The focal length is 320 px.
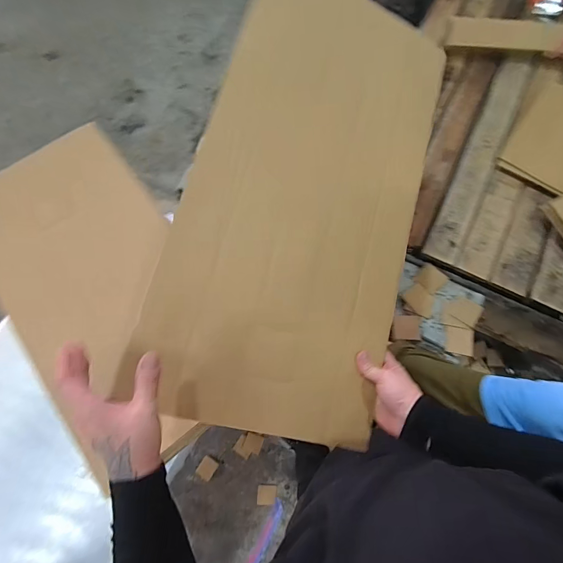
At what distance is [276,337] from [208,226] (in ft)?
0.586

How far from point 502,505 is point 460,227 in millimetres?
795

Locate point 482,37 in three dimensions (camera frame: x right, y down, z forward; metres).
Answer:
(0.653, -0.794, 0.967)

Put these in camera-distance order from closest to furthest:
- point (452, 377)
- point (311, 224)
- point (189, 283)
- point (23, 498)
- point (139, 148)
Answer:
point (189, 283) → point (311, 224) → point (452, 377) → point (23, 498) → point (139, 148)

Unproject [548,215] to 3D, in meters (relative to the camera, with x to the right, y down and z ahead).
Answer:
(0.727, -0.181, 0.805)

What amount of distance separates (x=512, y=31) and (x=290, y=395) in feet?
4.251

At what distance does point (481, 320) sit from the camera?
3.426 feet

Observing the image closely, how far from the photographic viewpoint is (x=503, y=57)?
3.251 ft

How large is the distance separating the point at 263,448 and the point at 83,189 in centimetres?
107.9

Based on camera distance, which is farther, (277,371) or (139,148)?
(139,148)

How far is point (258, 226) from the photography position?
460 mm

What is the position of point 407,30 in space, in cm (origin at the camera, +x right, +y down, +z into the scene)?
(22.8, -45.4, 54.9)

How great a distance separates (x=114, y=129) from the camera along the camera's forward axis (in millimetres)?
1777

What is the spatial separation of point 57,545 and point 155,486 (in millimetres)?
521

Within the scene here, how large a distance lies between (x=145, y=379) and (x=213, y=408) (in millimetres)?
108

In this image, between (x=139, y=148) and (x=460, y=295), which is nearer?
(x=460, y=295)

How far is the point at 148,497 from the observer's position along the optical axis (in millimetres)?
351

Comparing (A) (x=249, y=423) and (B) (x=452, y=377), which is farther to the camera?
(B) (x=452, y=377)

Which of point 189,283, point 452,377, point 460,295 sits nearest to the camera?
point 189,283

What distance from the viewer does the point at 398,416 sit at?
1.356 ft

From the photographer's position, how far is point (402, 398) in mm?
413

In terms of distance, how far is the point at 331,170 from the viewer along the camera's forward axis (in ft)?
1.621

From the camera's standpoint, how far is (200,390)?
41.8 centimetres
